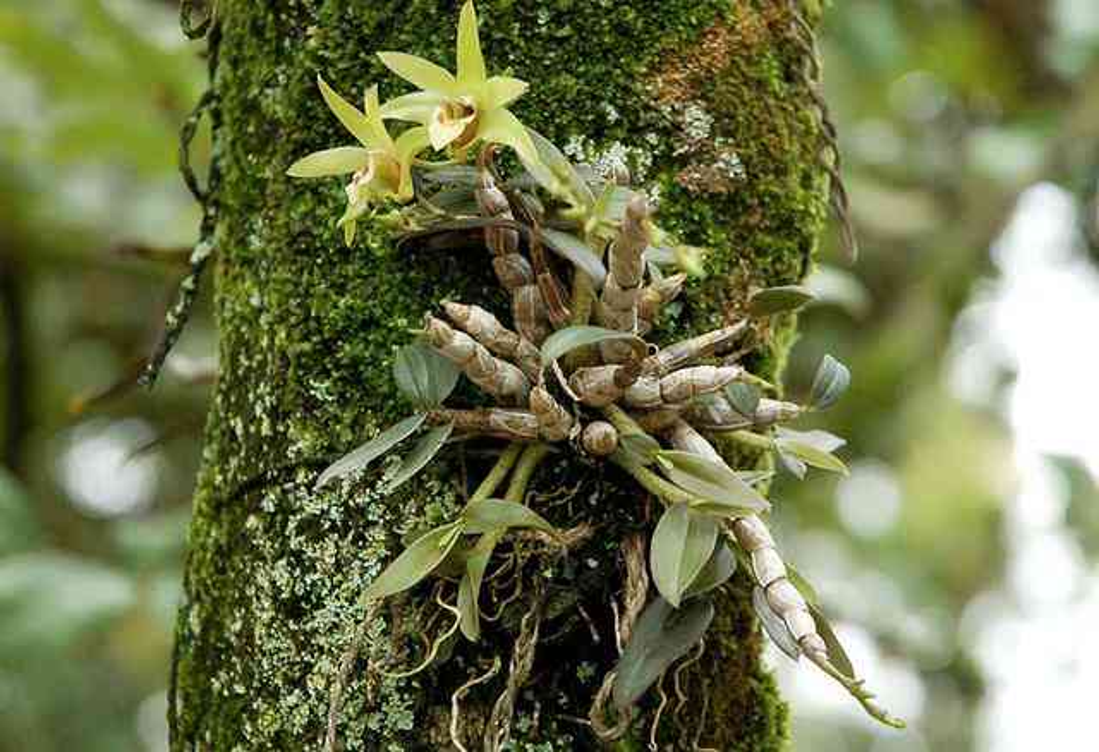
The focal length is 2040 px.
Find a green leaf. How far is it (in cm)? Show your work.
Position in the image: (658, 646)
Endpoints: (613, 696), (699, 600)
Apparent span = sqrt((699 - 613)^2 + (696 - 600)^2) = 129 px
Physical span ≈ 3.4 cm
Depth = focal length * physical span / apparent span = 2040 * 3.4 / 129 = 53.8 cm
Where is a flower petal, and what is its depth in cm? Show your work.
Position in the image: (330, 162)
Endpoints: (287, 170), (370, 155)
Apparent span = sqrt((370 - 287)^2 + (170 - 155)^2) = 84 px
Physical span ≈ 2.3 cm
Depth = focal length * physical span / apparent span = 2040 * 2.3 / 84 = 55.9 cm
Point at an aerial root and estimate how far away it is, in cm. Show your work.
Position in the image: (632, 588)
Endpoints: (620, 653), (639, 533)
Apparent span = sqrt((639 - 620)^2 + (653 - 533)^2) = 121 px
Physical span ≈ 3.3 cm
Depth = focal length * physical span / apparent span = 2040 * 3.3 / 121 = 55.6 cm
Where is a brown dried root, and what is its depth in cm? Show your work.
Position in the image: (516, 677)
Endpoints: (491, 751), (541, 594)
Apparent span = sqrt((541 - 491)^2 + (751 - 594)^2) = 165 px
Physical span ≈ 4.4 cm
Depth = focal length * physical span / apparent span = 2040 * 4.4 / 165 = 54.4 cm
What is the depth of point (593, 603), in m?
0.568
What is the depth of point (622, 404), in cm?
56.4
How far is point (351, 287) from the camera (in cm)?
59.5
